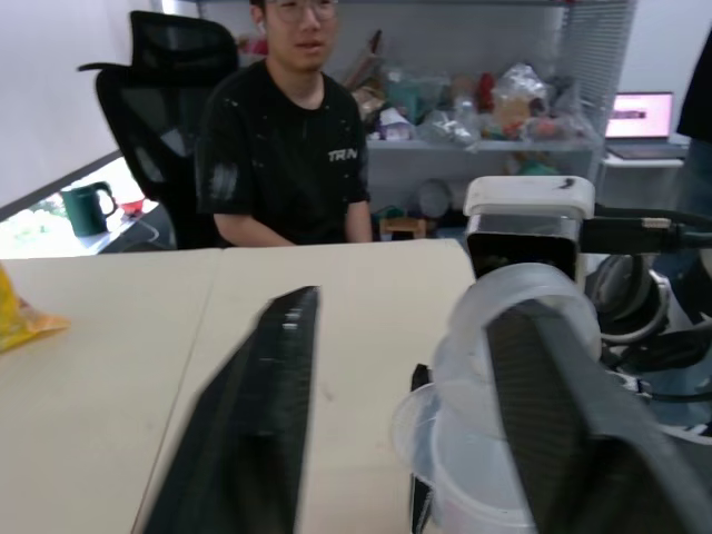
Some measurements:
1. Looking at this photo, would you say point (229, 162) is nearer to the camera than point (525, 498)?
No.
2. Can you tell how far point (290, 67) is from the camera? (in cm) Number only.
86.9
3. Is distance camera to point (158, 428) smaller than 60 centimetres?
Yes.
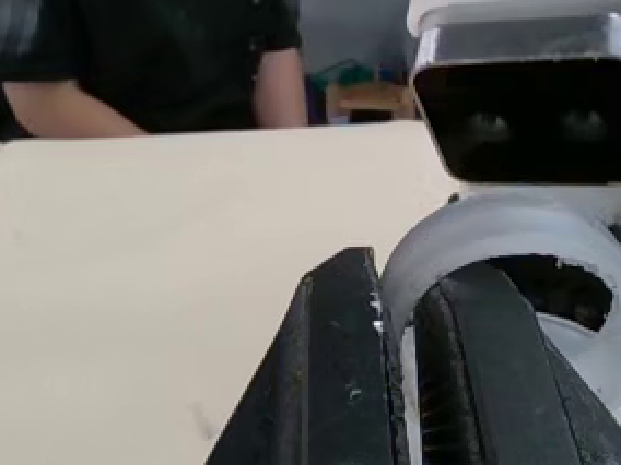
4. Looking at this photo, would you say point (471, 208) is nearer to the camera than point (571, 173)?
Yes.
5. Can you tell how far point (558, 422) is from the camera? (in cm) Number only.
6.9
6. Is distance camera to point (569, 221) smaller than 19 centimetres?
Yes.
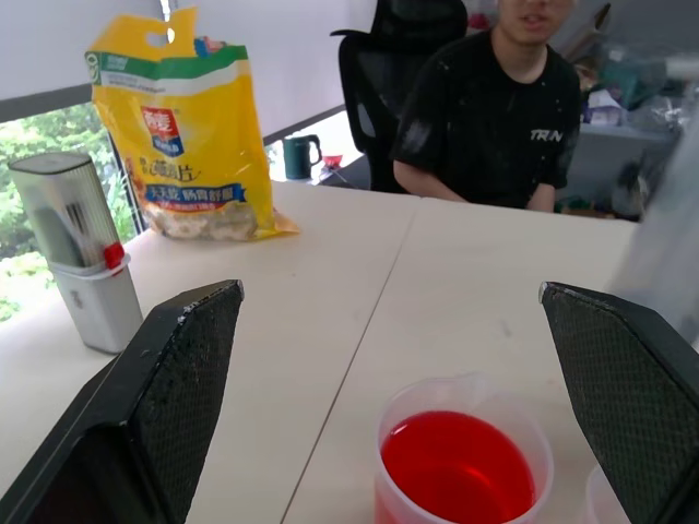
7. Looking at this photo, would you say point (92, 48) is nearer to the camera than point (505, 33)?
Yes.
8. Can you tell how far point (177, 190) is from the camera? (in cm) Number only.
53.9
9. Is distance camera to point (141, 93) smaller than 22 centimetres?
No.
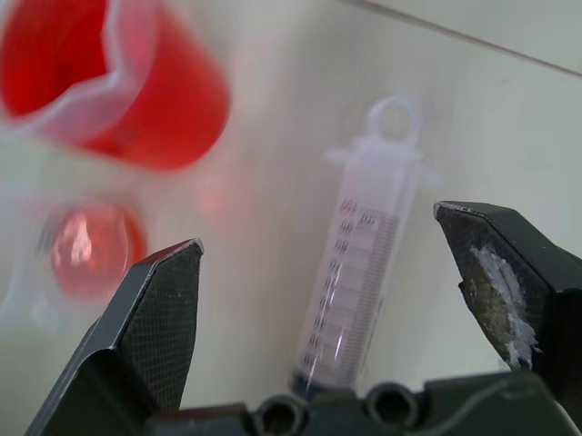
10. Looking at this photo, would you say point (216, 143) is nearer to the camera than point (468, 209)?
No.
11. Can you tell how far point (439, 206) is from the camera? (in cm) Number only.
10.0
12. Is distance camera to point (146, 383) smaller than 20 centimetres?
Yes.
